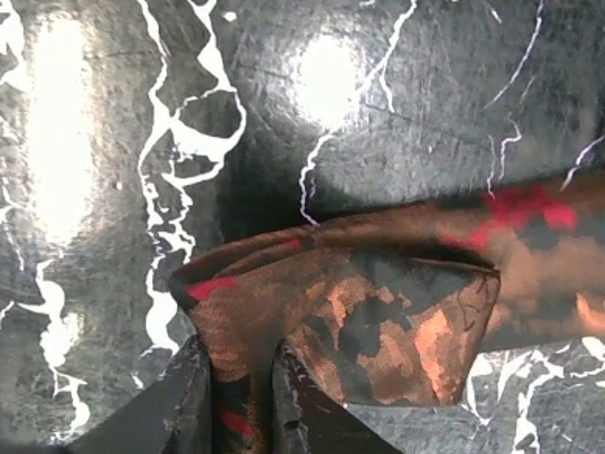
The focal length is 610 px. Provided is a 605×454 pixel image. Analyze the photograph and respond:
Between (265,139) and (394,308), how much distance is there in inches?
2.28

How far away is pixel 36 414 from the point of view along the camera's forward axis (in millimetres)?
186

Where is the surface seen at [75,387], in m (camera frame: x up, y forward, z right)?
(-0.051, 0.185, -0.072)

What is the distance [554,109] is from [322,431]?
0.420ft

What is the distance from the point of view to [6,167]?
6.38 inches

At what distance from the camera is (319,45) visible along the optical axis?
0.538ft

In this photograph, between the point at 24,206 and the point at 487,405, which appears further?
the point at 487,405

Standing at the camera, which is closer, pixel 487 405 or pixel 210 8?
pixel 210 8

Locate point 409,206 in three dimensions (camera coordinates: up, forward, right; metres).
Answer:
(0.006, 0.181, 0.031)

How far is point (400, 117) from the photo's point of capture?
0.173 meters

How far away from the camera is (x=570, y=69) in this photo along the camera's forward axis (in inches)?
6.88

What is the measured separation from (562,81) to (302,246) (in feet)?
0.295

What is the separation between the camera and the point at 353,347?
15.3 centimetres

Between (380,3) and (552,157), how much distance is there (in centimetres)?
6.7

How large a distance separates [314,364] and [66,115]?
9.3cm

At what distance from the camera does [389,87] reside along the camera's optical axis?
0.557 ft

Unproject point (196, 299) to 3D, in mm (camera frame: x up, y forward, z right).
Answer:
(-15, 120, -21)

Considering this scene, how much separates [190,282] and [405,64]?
86mm

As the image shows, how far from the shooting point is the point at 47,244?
170mm

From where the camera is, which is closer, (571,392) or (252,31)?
(252,31)

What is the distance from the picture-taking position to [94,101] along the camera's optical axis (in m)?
0.160
